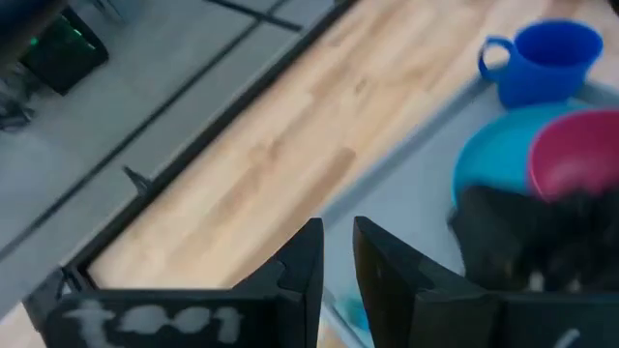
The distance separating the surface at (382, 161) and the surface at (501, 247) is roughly 10.3 inches.
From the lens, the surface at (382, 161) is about 16.2 inches away.
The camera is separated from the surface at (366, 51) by 22.3 inches.
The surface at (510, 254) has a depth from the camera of 5.9 inches.
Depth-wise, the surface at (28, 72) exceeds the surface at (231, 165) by 72.2 inches.
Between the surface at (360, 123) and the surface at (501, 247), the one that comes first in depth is the surface at (501, 247).
